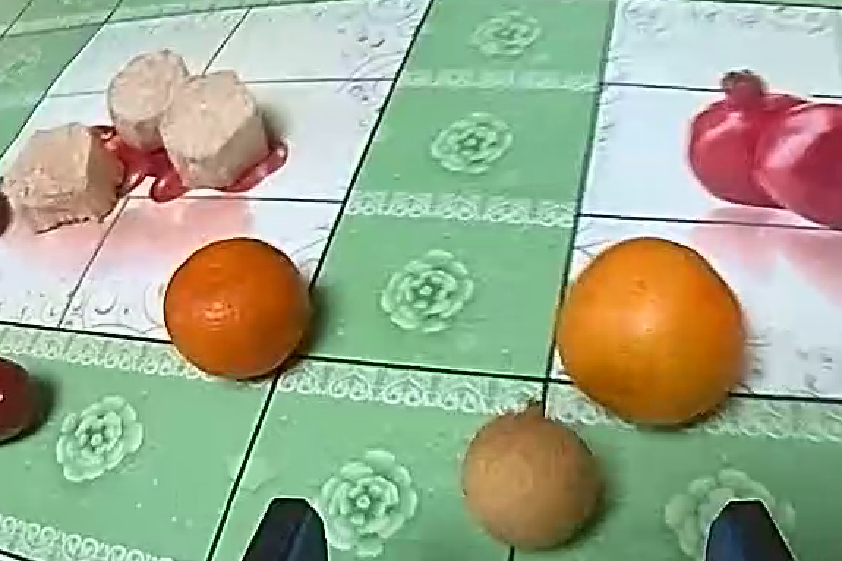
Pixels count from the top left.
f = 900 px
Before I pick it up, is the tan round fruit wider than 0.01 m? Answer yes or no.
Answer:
yes
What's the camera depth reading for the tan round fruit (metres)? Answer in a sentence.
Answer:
I'd say 0.148 m.
